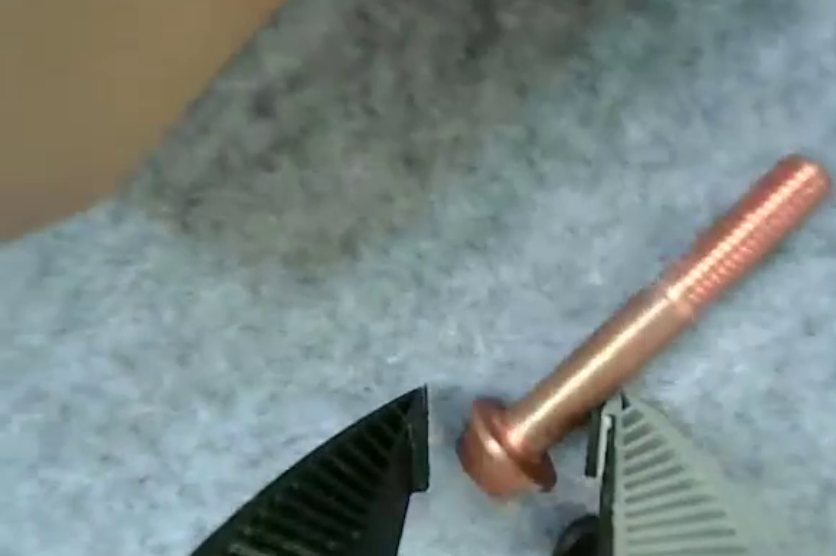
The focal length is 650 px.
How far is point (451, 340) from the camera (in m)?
0.122
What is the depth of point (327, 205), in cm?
11.1
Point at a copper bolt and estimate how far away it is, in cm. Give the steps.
Position in the image: (508, 441)
Opposite edges: (477, 483), (783, 159)
Size in pixels = √((783 − 477)² + (483 − 159)²) = 446 px
True size ≈ 7.7 cm
Distance from the camera = focal length × true size / size in pixels = 650 × 7.7 / 446 = 11.2 cm
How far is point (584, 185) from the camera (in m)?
0.109
